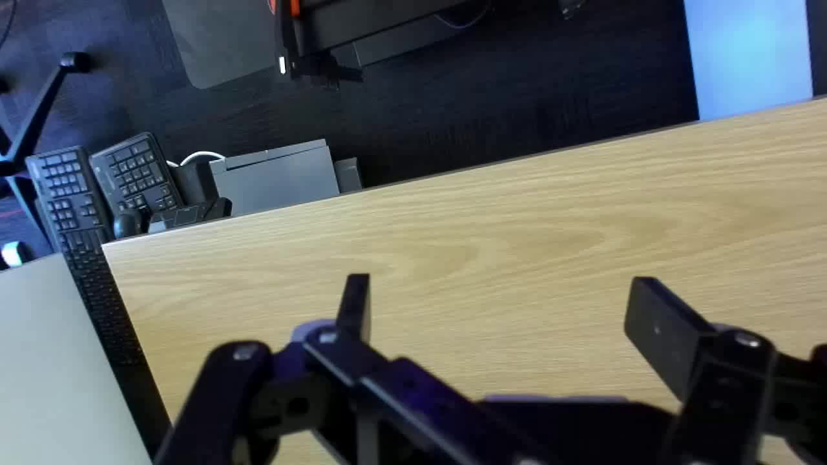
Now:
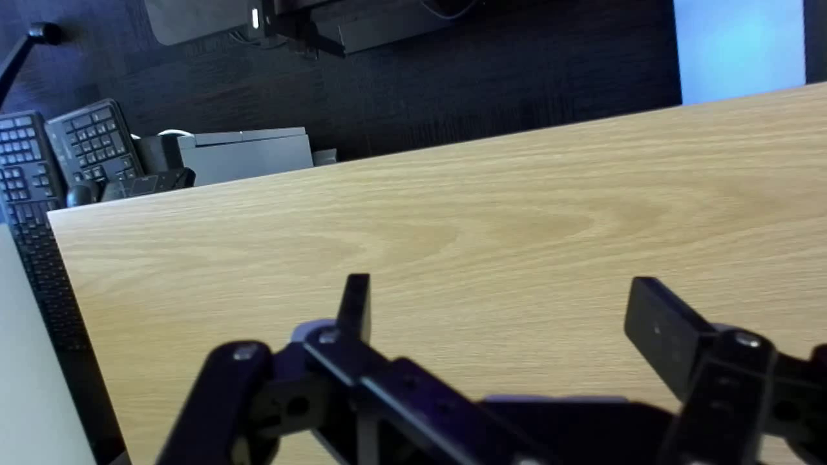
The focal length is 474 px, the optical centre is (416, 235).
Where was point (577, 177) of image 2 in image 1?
[588, 196]
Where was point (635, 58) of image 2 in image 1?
[647, 53]
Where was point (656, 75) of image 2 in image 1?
[669, 70]
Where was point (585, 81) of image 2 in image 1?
[598, 78]
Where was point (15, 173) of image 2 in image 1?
[64, 204]
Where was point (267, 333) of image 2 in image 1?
hidden
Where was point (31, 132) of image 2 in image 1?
[77, 166]
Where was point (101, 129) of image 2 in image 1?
[140, 161]
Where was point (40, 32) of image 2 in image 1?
[71, 62]
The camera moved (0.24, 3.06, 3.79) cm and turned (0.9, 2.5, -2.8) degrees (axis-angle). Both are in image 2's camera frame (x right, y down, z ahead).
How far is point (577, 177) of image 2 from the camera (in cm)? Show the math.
In image 1: (588, 196)
Lens distortion: small
Corrected for the turn = (588, 196) rotated by (-0.9, -2.5, 2.8) degrees = (566, 212)
Disparity in y = 212 - 177 = 35 px
Pixels from centre = 212 - 235 = -23 px
Depth = (focal length × move down - pixels from centre × move ahead) / disparity = (474 × 3.06 - (-23) × 3.79) / 35 = (1450.44 - (-87.17)) / 35 = 1537.61 / 35 = 43.9 cm
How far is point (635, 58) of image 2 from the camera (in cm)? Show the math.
In image 1: (647, 53)
Lens distortion: small
Corrected for the turn = (647, 53) rotated by (-0.9, -2.5, 2.8) degrees = (629, 76)
Disparity in y = 76 - 58 = 18 px
Pixels from centre = 76 - 235 = -159 px
Depth = (focal length × move down - pixels from centre × move ahead) / disparity = (474 × 3.06 - (-159) × 3.79) / 18 = (1450.44 - (-602.61)) / 18 = 2053.05 / 18 = 114.1 cm
